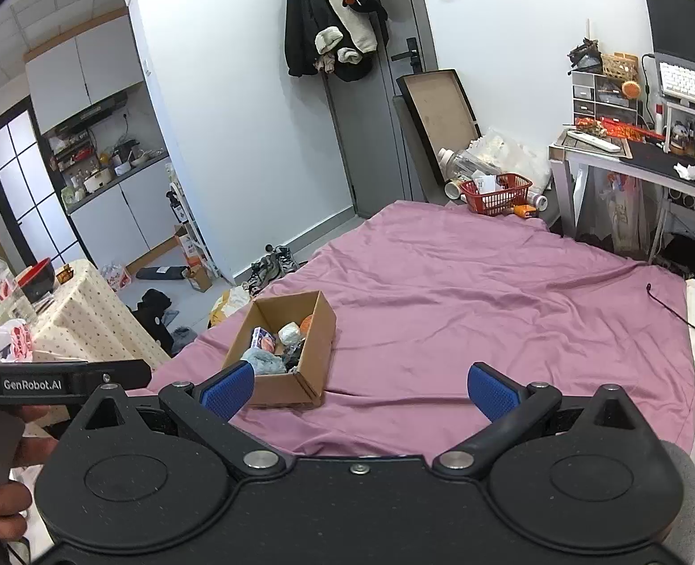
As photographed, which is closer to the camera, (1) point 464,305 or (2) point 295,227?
(1) point 464,305

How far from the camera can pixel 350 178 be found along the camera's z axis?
6.488 feet

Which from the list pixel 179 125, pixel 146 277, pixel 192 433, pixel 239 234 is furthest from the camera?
pixel 146 277

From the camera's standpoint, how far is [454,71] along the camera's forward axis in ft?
3.519

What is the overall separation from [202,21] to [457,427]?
1.778 metres

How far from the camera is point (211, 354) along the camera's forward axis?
2.193ft

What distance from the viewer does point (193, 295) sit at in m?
1.769

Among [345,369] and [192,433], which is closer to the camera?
[192,433]

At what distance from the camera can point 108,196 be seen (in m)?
1.985

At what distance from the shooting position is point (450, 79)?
1076 mm

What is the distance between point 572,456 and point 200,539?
0.225 ft

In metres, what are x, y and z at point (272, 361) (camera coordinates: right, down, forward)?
(-0.128, 0.134, 0.543)

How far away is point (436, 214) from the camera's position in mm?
907

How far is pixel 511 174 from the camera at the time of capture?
35.90 inches

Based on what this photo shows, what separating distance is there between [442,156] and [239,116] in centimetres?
102.5

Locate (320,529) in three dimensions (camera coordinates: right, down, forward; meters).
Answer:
(-0.005, 0.037, 0.040)

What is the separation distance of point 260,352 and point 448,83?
1168 millimetres

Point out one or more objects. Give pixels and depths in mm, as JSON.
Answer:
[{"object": "box", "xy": [306, 346], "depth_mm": 491}]
